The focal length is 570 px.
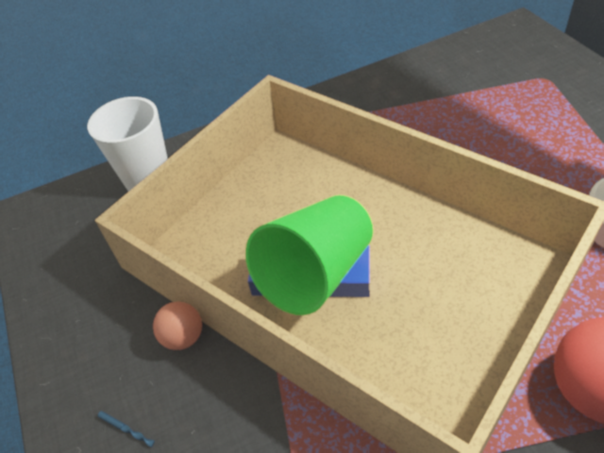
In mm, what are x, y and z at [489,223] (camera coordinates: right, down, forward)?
(190, -3, 578)

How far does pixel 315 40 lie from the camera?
6.849 ft

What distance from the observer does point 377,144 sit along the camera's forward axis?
60.8 cm

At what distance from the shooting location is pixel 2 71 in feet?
7.05

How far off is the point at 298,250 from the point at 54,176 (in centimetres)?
144.4

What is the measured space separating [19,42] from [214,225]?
2.09 meters

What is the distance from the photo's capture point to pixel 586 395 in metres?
0.41

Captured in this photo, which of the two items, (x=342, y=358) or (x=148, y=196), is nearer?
(x=342, y=358)

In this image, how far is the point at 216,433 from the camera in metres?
0.47

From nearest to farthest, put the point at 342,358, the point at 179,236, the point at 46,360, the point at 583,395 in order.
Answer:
1. the point at 583,395
2. the point at 342,358
3. the point at 46,360
4. the point at 179,236

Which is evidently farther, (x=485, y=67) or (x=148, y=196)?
(x=485, y=67)

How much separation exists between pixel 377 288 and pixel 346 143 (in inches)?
7.18

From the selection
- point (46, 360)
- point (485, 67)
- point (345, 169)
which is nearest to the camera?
point (46, 360)

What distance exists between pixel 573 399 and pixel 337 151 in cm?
35.8

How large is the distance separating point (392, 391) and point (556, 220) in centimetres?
22.1

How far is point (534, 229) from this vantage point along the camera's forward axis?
0.55 metres

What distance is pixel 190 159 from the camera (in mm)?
594

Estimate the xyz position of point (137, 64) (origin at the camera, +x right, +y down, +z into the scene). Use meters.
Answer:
(-0.605, -0.595, 2.092)

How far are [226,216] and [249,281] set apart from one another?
113 mm

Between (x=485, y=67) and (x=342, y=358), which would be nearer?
(x=342, y=358)

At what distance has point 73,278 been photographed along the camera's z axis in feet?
1.93

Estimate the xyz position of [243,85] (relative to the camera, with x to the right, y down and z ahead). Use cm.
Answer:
(-20.2, -48.3, 194.8)

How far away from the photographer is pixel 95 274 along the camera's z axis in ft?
1.93
